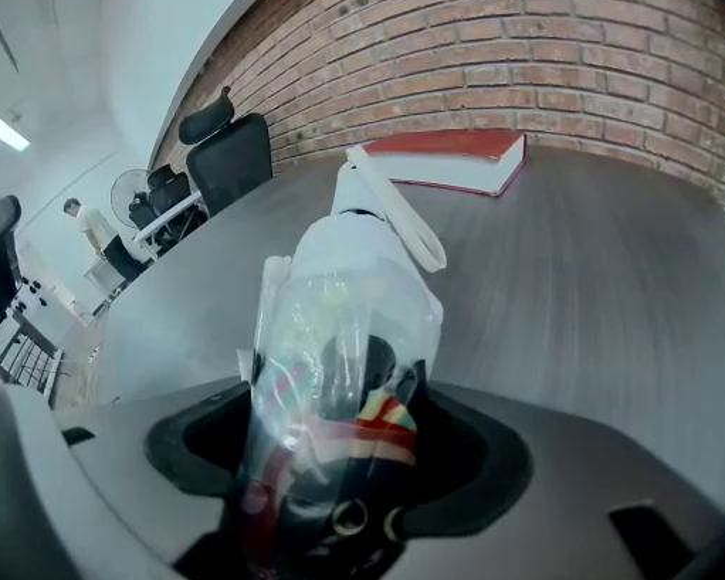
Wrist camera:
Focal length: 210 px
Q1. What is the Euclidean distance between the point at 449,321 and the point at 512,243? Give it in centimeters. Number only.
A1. 11.3

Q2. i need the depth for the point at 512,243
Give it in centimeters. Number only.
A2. 19.0

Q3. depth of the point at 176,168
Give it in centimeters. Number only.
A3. 176.3

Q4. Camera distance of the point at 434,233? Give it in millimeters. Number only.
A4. 230

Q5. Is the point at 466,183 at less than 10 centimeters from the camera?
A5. no

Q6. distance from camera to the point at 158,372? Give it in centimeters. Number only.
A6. 17.9

